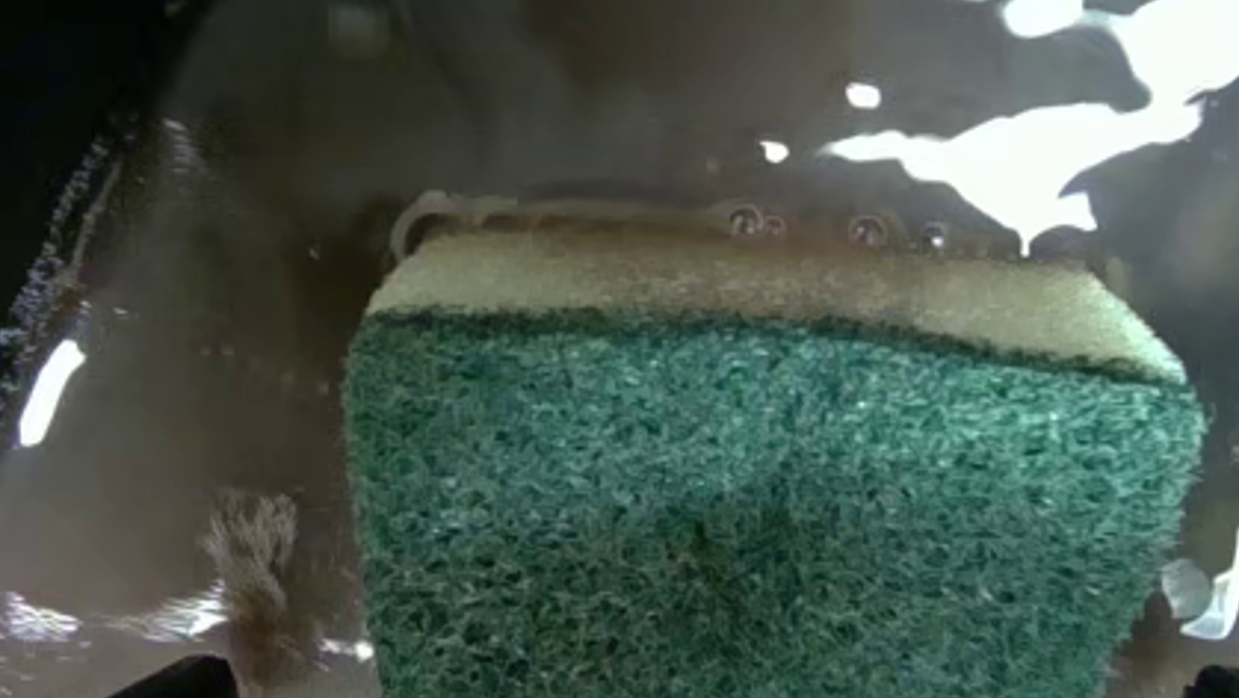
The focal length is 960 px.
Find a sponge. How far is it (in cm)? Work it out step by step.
Position in the image: (767, 572)
Edges: (365, 553), (1166, 553)
Apparent size = 1166 - 365 = 801 px
Physical size ≈ 6.7 cm
Depth = focal length × physical size / apparent size = 960 × 6.7 / 801 = 8.0 cm
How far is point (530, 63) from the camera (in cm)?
8.3
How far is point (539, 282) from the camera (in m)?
0.078
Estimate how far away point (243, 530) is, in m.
0.099
